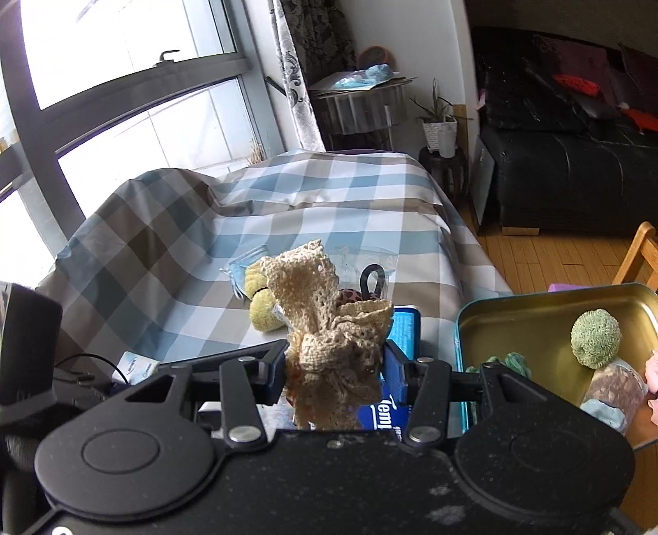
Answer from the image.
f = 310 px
> Estimate the distance between the camera and the point at (x=564, y=69). Give it in cm.
Roughly 125.8 centimeters.
> Looking from the camera, how much further away is the point at (x=410, y=105) than the point at (x=269, y=310)? Give it in cm.
Depth difference is 69.7 centimeters.
> depth check: the point at (x=174, y=143) vs the point at (x=154, y=81), which is farther
The point at (x=174, y=143) is the farther one.
